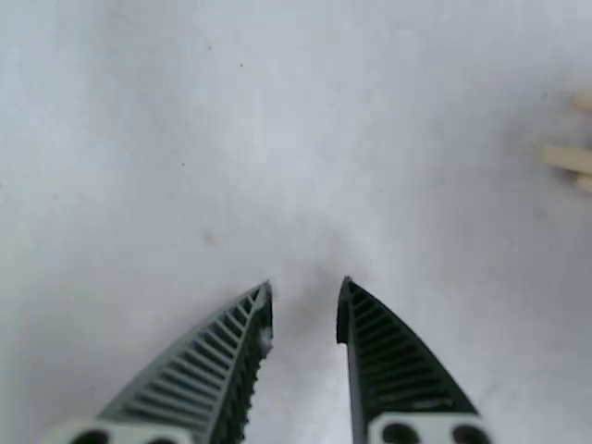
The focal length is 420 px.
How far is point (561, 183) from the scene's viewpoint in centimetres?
13.7

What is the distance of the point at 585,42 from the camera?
136 millimetres

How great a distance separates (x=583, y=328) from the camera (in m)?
0.135

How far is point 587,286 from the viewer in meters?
0.135

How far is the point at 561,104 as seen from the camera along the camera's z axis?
0.138 meters

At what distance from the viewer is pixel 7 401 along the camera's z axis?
7.11 inches

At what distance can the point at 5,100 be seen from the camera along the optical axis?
0.606ft

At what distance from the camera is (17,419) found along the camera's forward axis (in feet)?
0.586

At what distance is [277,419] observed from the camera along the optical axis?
15.4 centimetres
